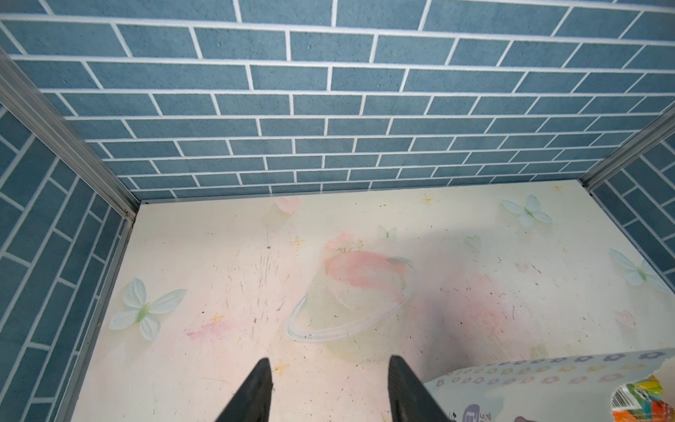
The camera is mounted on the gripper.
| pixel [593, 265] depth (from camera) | 52 cm. |
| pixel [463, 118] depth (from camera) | 47 cm. |
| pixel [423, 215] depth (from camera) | 56 cm. |
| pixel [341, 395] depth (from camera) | 37 cm. |
